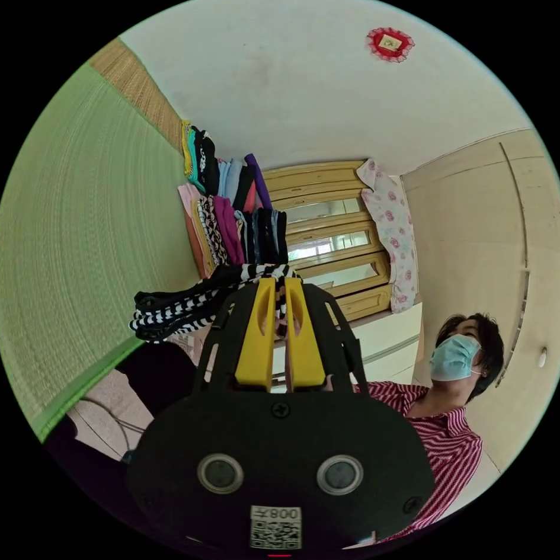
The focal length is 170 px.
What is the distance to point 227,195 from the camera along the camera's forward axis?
113.4 centimetres

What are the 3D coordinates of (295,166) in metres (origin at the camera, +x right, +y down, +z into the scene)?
(0.176, -1.319, 1.663)

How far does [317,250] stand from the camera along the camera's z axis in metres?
1.874

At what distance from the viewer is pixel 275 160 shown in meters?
1.508

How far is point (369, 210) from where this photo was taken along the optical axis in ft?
5.523

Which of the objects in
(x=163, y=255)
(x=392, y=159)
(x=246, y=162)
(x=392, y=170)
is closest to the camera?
(x=163, y=255)

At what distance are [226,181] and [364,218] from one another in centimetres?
157.4

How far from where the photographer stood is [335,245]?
1868 mm

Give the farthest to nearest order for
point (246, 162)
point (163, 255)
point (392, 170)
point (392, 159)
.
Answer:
1. point (392, 170)
2. point (392, 159)
3. point (246, 162)
4. point (163, 255)

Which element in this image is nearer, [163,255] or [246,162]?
[163,255]

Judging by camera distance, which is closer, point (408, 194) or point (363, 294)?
point (363, 294)

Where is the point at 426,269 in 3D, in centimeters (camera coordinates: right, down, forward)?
(264.6, -21.0, 229.7)

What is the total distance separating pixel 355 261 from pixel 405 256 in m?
0.649

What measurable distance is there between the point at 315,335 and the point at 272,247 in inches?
47.46

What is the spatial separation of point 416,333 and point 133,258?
122.26 inches

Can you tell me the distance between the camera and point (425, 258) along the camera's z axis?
228.2 centimetres

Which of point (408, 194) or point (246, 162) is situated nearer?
point (246, 162)

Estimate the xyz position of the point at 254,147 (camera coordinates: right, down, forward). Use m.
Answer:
(-0.230, -1.190, 1.211)

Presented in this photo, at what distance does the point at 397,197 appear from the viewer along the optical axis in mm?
1708

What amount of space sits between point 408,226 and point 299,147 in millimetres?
1659

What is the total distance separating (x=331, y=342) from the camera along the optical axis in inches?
2.98

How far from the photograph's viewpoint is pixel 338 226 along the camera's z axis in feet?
5.908

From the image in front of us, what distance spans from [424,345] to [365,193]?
286.9 centimetres
